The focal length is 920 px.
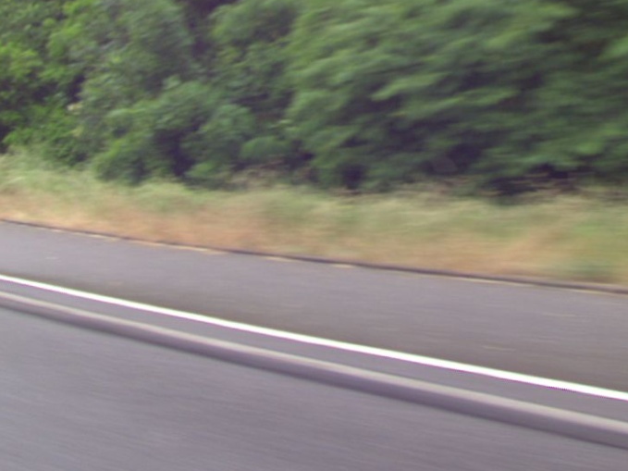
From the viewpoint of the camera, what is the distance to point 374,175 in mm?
14538

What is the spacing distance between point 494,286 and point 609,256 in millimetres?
984

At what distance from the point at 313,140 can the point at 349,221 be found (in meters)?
5.39

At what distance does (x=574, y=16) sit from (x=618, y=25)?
21.8 inches

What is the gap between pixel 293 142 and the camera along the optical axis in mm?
15891

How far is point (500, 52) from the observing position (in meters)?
11.5

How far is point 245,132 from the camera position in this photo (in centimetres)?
1596

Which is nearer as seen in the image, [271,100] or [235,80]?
[271,100]

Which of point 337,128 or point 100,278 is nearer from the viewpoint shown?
point 100,278

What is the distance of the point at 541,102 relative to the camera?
1162cm

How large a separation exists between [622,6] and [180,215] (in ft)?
21.4

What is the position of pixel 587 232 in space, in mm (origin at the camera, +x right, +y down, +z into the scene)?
(2417, -46, 8548)

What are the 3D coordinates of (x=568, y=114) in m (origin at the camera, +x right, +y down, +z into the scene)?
(2.85, -1.35, 10.70)

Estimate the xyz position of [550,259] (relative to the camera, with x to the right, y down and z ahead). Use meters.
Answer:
(2.07, 0.19, 8.49)

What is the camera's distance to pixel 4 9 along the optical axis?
84.3 feet

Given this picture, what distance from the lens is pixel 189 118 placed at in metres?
15.5

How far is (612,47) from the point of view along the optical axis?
10927 millimetres

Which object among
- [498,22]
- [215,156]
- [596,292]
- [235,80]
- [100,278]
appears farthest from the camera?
[235,80]

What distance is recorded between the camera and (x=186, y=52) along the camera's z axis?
55.5 feet

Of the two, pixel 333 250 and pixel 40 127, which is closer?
pixel 333 250

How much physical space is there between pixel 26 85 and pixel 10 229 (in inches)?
530

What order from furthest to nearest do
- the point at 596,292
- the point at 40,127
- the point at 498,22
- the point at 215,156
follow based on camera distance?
1. the point at 40,127
2. the point at 215,156
3. the point at 498,22
4. the point at 596,292

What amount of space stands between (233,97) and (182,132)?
1.26 m
